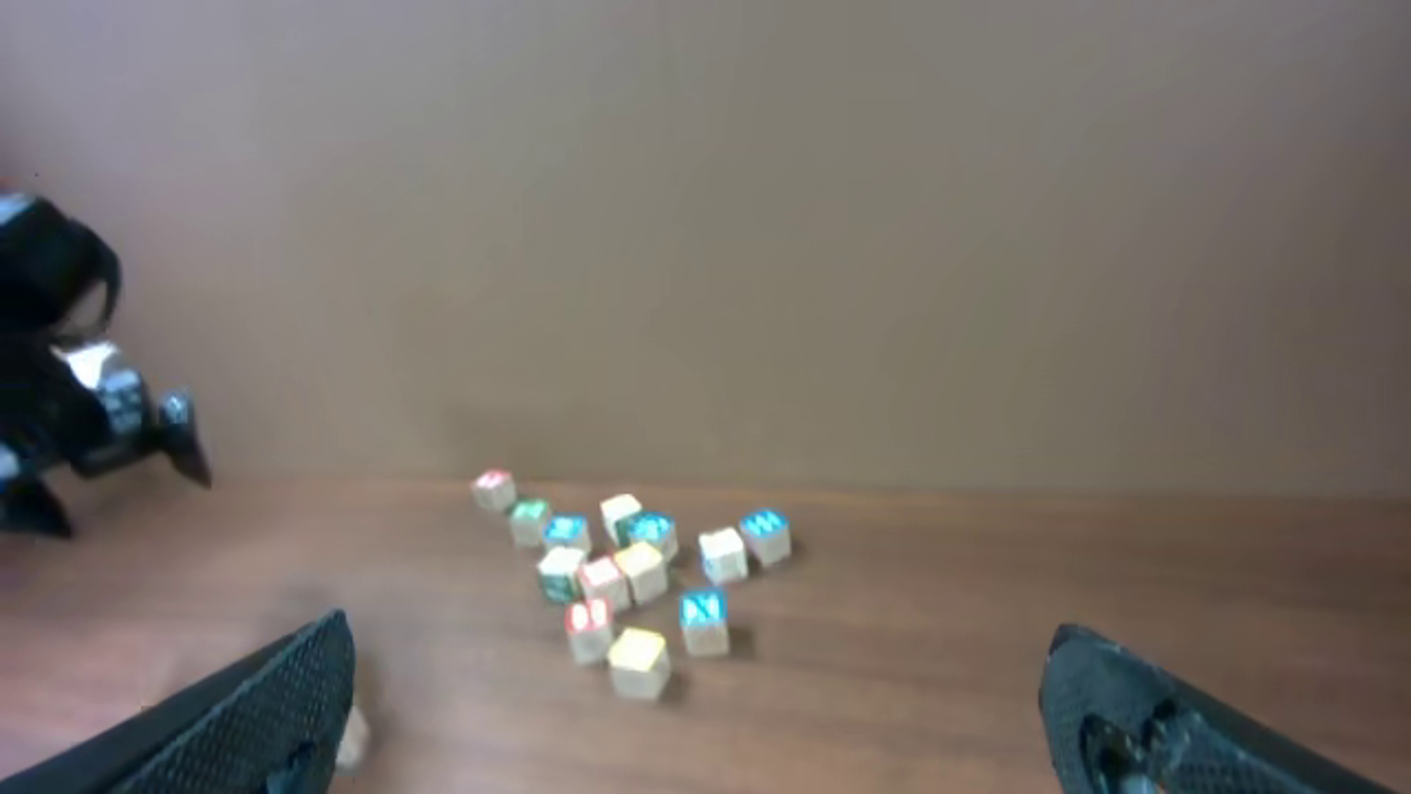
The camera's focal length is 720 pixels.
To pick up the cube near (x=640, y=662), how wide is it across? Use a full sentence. The cube near (x=640, y=662) is approximately 3.9 cm in width.
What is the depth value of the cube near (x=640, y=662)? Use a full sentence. Measured from the camera, the cube near (x=640, y=662) is 45.9 cm away.
